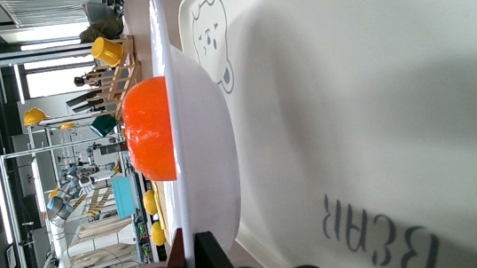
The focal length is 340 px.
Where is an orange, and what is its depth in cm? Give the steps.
Location: (145, 104)
Edge pixels: (142, 82), (153, 179)
Size in pixels = sqrt((153 - 142)^2 + (179 - 82)^2) = 98 px
Real size ≈ 5.9 cm
Distance = focal length * real size / size in pixels = 340 * 5.9 / 98 = 20.5 cm
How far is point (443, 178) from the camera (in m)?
0.13
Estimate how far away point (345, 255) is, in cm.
20.4
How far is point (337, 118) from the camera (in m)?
0.19
